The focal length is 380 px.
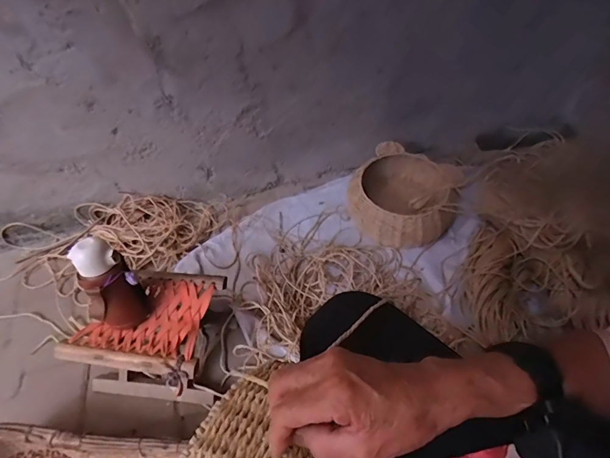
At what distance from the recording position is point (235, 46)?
933 mm

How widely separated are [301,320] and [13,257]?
0.923 meters

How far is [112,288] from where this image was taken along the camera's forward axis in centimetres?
71.0

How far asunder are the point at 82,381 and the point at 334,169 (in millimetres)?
974

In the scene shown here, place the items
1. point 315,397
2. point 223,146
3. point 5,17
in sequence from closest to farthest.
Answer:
point 315,397 < point 5,17 < point 223,146

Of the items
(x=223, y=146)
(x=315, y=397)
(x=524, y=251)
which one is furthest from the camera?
(x=223, y=146)

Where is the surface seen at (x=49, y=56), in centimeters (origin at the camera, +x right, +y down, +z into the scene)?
(-55.5, -37.4, 82.4)

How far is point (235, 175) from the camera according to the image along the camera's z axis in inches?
49.11

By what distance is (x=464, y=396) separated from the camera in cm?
26.2

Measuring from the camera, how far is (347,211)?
1.175 meters

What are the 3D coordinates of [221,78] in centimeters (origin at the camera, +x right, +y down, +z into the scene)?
(-21.5, -38.5, 97.3)

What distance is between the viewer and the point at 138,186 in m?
1.159

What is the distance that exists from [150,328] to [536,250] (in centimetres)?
92.4

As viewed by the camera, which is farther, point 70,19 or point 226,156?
point 226,156

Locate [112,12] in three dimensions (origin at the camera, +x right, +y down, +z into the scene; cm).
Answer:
(-40.4, -45.6, 79.8)

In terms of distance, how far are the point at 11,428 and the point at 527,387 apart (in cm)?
86.9

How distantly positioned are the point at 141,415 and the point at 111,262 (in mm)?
382

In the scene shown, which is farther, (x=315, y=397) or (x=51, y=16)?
(x=51, y=16)

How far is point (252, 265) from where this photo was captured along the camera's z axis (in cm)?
109.2

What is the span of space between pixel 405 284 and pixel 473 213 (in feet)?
1.049

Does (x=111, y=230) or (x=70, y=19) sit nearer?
(x=70, y=19)

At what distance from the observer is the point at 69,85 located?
0.873m

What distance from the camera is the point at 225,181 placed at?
1.245 metres
